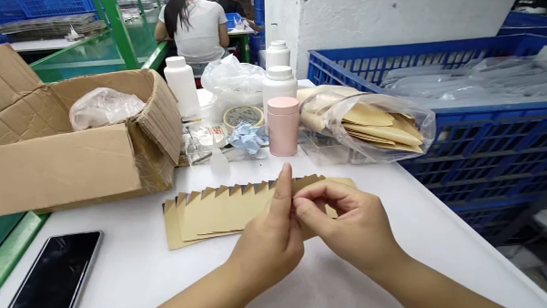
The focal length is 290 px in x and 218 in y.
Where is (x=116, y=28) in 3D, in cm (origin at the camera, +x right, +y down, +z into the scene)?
(-53.1, -56.5, 91.6)

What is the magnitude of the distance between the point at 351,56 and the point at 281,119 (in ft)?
2.238

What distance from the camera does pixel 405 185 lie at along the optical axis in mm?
501

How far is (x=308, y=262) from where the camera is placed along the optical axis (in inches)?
14.15

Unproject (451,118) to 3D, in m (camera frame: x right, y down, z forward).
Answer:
(0.335, -0.091, 0.608)

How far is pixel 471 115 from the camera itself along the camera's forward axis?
0.605 metres

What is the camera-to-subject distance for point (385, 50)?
1.107 m

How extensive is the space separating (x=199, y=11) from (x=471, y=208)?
1.695 meters

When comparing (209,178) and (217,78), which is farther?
(217,78)

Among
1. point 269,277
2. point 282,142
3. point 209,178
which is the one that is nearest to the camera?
point 269,277

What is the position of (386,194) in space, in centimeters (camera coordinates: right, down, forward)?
(17.4, 8.3, 48.9)

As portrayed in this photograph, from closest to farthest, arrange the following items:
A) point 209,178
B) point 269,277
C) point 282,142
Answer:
point 269,277, point 209,178, point 282,142

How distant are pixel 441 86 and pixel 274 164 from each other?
0.616 metres

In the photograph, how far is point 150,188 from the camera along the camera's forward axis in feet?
1.402

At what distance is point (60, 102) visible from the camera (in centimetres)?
56.0

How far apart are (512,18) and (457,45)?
72.3 cm

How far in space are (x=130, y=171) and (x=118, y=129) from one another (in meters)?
0.071

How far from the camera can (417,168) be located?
716 mm

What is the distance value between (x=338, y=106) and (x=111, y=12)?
3.028 feet

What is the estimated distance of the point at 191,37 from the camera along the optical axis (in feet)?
5.214

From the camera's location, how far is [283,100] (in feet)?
1.699

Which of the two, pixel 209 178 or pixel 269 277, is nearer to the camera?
pixel 269 277

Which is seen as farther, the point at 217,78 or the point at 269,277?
the point at 217,78
